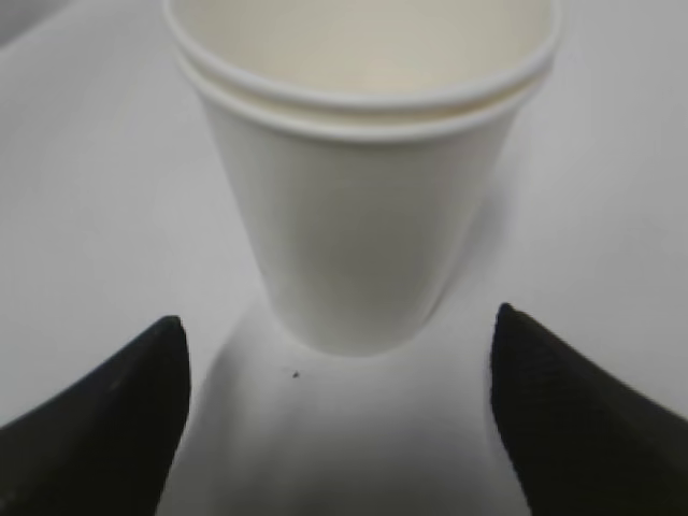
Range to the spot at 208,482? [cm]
12.2cm
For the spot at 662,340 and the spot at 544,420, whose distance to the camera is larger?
The spot at 662,340
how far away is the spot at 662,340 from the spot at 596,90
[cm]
13.2cm
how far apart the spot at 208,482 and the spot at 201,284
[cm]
5.8cm
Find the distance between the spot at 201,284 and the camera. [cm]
16.1cm
